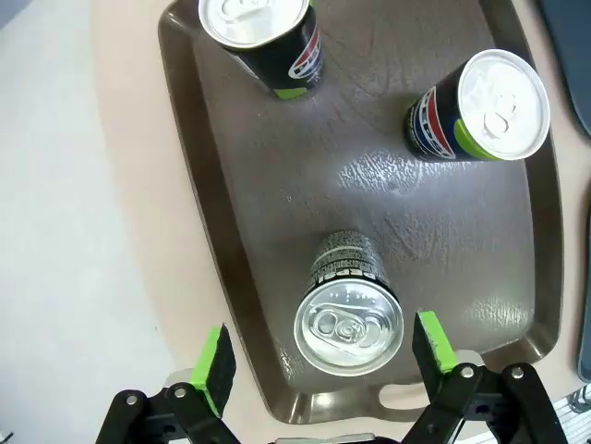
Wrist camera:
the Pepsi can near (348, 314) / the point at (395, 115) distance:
163mm.
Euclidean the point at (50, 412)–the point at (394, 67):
645mm.
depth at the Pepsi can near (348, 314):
150mm.
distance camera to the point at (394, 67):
228mm.
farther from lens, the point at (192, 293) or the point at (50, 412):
The point at (50, 412).
